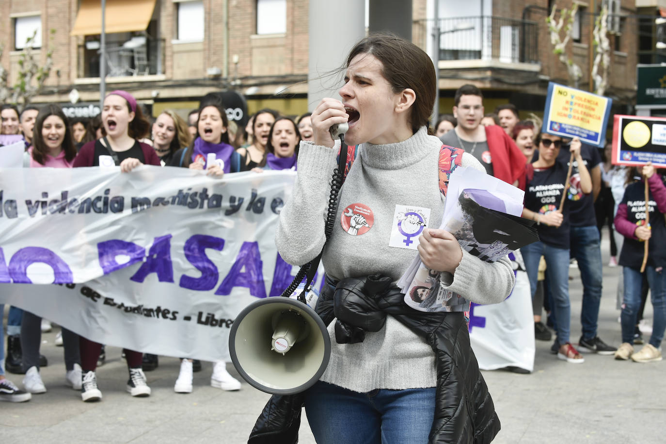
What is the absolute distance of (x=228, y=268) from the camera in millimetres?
5793

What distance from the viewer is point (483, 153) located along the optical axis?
629 cm

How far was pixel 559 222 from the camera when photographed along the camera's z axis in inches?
262

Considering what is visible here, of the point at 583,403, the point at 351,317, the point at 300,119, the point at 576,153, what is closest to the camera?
the point at 351,317

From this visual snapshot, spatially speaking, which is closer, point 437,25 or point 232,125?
point 232,125

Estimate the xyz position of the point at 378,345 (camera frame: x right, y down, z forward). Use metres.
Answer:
(0.13, 0.36, 2.37)

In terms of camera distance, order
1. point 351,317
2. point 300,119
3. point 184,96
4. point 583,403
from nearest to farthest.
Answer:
point 351,317 < point 583,403 < point 300,119 < point 184,96

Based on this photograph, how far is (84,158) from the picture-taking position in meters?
5.80

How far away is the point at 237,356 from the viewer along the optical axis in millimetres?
2385

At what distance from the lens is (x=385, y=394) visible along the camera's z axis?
92.7 inches

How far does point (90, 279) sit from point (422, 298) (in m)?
3.75

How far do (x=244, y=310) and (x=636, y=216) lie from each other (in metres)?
5.44

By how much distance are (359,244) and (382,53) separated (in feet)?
1.86

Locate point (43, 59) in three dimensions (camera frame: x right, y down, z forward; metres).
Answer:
(-10.39, -5.82, 28.98)

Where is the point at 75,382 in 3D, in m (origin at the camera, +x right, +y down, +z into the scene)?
(-1.81, 1.13, 5.67)

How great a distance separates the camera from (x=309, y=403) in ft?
8.22

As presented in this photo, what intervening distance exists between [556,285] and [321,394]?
482 centimetres

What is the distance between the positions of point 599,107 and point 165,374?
14.0ft

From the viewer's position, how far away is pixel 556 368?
6.56 metres

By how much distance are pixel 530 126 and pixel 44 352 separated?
16.3ft

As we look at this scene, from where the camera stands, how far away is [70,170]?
562 centimetres

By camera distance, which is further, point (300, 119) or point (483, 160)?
point (300, 119)

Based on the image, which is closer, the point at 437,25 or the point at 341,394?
the point at 341,394
